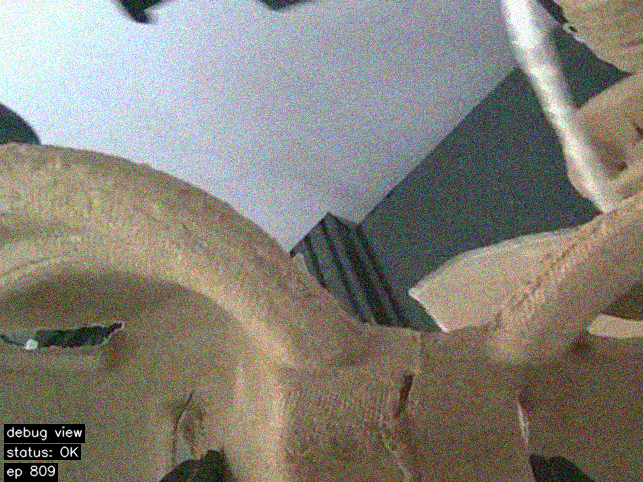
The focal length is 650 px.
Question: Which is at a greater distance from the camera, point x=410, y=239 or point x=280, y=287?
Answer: Point x=410, y=239

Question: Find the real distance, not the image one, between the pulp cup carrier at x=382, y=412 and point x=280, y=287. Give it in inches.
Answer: 0.7 in

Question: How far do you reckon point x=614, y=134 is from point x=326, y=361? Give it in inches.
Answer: 20.0 in

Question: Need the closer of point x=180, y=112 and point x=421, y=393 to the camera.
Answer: Point x=421, y=393

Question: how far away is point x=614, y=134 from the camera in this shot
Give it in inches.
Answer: 20.0 in

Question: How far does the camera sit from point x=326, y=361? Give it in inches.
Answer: 2.8 in

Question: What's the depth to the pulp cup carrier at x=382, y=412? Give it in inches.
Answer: 2.7 in

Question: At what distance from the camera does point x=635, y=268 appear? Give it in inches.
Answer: 2.6 in

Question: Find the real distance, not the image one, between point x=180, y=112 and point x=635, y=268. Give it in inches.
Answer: 28.4 in

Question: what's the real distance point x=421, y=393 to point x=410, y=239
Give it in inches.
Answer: 25.0 in

